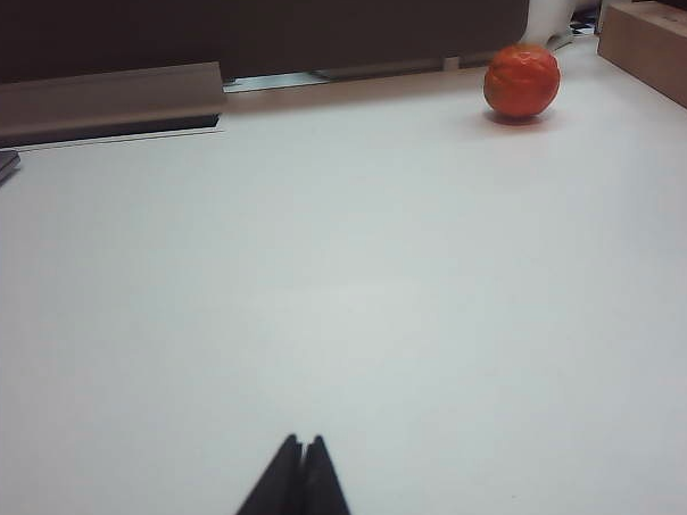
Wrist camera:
<question>What is the distance between the camera and the point at (230, 109) in inches? A rough figure will do. Use a full sentence.</question>
<answer>The camera's distance to the point at (230, 109) comes out to 27 in.</answer>
<question>Distance of the point at (246, 263) from the lens in inches? A rough figure will do. Answer in a sentence.</question>
<answer>The range from the camera to the point at (246, 263) is 15 in.</answer>
<question>Which of these is closer to the viewer: the point at (569, 465) or the point at (587, 264)? Answer in a sentence.</question>
<answer>The nearer to the camera, of the point at (569, 465) and the point at (587, 264), is the point at (569, 465).</answer>
<question>What's the z-distance of the point at (164, 437) from the camera in inches? A rough figure will do. Answer in a sentence.</question>
<answer>The picture puts the point at (164, 437) at a depth of 10 in.</answer>
<question>Relative to the camera, is the point at (341, 191) nearer than the point at (124, 129)? Yes or no?</question>
<answer>yes</answer>
